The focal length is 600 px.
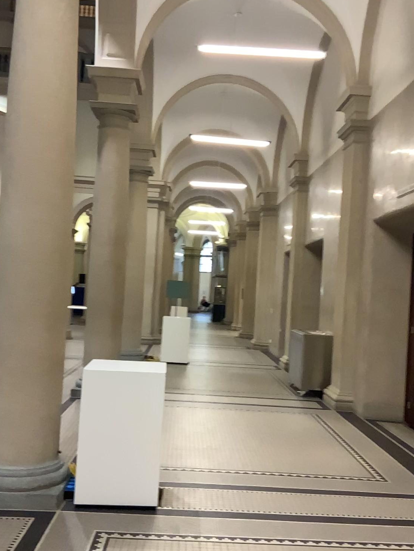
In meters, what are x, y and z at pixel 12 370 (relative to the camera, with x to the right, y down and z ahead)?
(-1.39, 0.68, 4.32)

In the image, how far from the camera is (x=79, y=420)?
14.3 ft

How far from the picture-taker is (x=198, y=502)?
4466mm

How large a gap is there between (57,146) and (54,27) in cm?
85

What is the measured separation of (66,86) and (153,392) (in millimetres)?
2350

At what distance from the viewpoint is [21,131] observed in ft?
14.6

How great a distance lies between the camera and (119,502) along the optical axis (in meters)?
4.31

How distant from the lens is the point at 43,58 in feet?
14.6

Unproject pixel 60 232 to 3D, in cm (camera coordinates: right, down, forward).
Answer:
(-111, -32, 457)

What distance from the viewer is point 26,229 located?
4.40 m

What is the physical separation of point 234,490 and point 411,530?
135 cm

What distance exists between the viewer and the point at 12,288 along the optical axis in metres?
4.35

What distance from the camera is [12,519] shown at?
159 inches

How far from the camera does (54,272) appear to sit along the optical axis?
4540 mm

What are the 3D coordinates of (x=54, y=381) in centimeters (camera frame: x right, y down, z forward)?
(-115, 81, 457)
